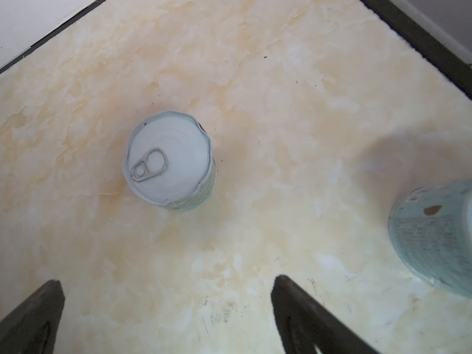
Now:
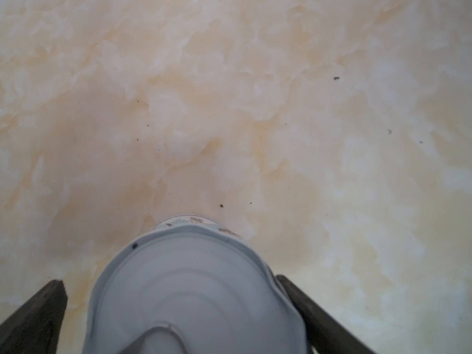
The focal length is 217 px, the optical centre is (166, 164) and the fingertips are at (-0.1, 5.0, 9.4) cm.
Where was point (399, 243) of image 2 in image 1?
[302, 142]
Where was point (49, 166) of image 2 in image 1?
[104, 123]
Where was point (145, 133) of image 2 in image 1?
[157, 100]
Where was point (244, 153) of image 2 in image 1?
[212, 104]
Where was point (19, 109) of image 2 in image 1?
[89, 95]
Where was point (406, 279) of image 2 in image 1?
[306, 160]
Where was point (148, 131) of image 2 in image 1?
[158, 98]
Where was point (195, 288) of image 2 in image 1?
[169, 134]
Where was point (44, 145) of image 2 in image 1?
[102, 112]
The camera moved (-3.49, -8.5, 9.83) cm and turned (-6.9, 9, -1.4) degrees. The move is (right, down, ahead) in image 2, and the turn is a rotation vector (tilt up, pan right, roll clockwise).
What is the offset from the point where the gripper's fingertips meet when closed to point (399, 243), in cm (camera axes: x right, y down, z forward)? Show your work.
In image 1: (302, 142)
Lens distortion: small
With the camera's turn undone = (302, 142) rotated by (6.9, -9, 1.4) degrees = (261, 121)
Parallax in x = 261 − 399 = -138 px
Pixels from centre = 261 − 166 = 95 px
Depth = (focal length × move right − pixels from centre × move ahead) ÷ parallax = (217 × (-3.49) − 95 × 9.83) ÷ (-138) = (-757.33 − 933.85) ÷ (-138) = -1691.18 ÷ (-138) = 12.3 cm
Right of the camera ≈ 13.2 cm
Down from the camera ≈ 4.1 cm
From the fingertips = (right, down, depth) − fingertips = (13.2, 4.1, 12.3) − (-0.1, 5.0, 9.4) = (13.3, -0.9, 2.9) cm
Between the fingers? no
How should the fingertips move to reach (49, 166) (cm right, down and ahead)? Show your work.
In image 1: (104, 123)
Lens distortion: small
With the camera's turn undone = (104, 123) rotated by (6.9, -9, 1.4) degrees = (64, 90)
Parallax in y = 90 − 166 = -76 px
Pixels from centre = 90 − 164 = -74 px
Depth = (focal length × move down − pixels from centre × move ahead) ÷ parallax = (217 × (-8.5) − (-74) × 9.83) ÷ (-76) = (-1844.5 − (-727.42)) ÷ (-76) = -1117.08 ÷ (-76) = 14.7 cm
Right of the camera = (x − centre x) × depth ÷ focal length = (49 − 166) × 14.7 ÷ 217 = -7.9 cm
Down from the camera = (y − centre y) × depth ÷ focal length = (166 − 164) × 14.7 ÷ 217 = 0.1 cm
From the fingertips = (right, down, depth) − fingertips = (-7.9, 0.1, 14.7) − (-0.1, 5.0, 9.4) = (-7.8, -4.9, 5.3) cm
Between the fingers? no
